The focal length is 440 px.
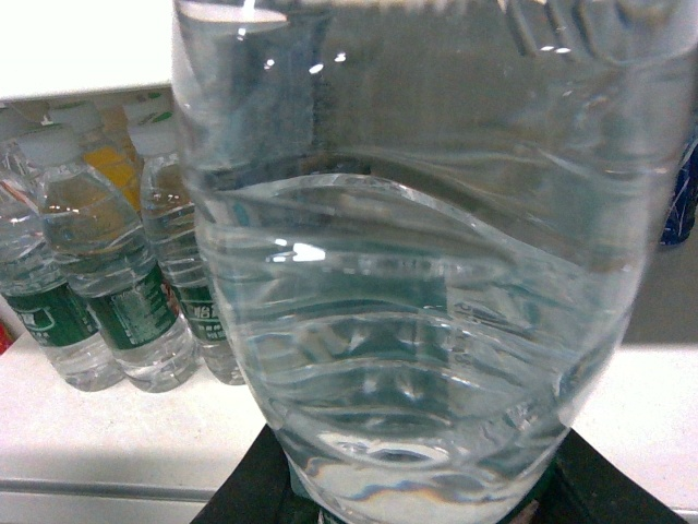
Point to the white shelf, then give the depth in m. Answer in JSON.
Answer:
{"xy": [98, 430], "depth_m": 0.357}

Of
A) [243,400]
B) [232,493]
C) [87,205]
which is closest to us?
[232,493]

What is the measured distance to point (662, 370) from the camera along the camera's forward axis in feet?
1.153

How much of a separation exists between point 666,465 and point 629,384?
0.215 feet

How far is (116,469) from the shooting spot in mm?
328

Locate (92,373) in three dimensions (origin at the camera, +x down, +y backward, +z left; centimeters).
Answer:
(9.2, -37.7, 23.0)

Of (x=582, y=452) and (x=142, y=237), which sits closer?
(x=582, y=452)

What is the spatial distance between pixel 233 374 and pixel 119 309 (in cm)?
10.5

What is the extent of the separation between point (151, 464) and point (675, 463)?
0.369m

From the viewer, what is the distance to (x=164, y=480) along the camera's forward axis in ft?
1.042

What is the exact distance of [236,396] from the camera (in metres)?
0.370

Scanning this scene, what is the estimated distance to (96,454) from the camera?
1.115 feet

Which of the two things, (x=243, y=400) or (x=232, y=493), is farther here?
(x=243, y=400)

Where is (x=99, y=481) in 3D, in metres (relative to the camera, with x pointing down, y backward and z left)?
(0.159, -0.323, 0.191)

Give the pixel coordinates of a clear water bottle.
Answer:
[424, 283]

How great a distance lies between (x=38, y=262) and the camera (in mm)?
312

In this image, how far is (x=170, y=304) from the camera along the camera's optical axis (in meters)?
0.349

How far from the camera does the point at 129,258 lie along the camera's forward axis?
0.307 meters

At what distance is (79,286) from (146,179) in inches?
3.68
